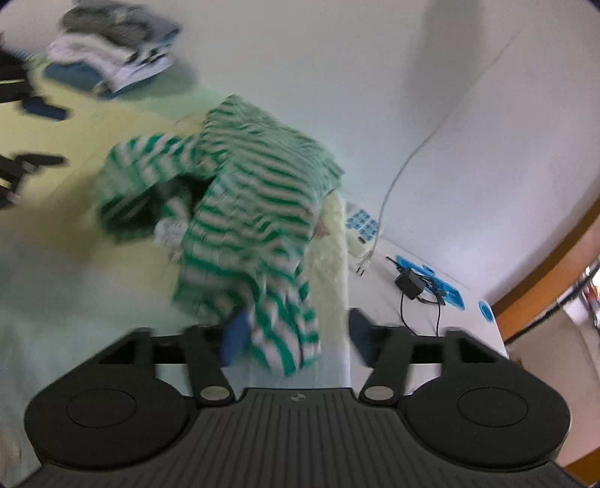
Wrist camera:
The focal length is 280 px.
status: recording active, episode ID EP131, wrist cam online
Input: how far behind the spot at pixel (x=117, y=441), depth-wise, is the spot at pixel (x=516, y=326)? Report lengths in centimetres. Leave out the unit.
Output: 80.7
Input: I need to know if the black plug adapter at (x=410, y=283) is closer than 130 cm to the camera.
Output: Yes
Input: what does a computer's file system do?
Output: It organizes how files are stored and found on a drive.
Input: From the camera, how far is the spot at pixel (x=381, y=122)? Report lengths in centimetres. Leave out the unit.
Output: 58.4
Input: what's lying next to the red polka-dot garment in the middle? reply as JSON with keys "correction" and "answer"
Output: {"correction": "the garment in the middle is green and white striped, not red polka-dot", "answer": "a white object with blue button-like marks is to its right"}
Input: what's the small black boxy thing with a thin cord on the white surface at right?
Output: a power adapter
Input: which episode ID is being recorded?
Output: episode EP131
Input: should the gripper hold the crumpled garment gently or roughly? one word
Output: Gently
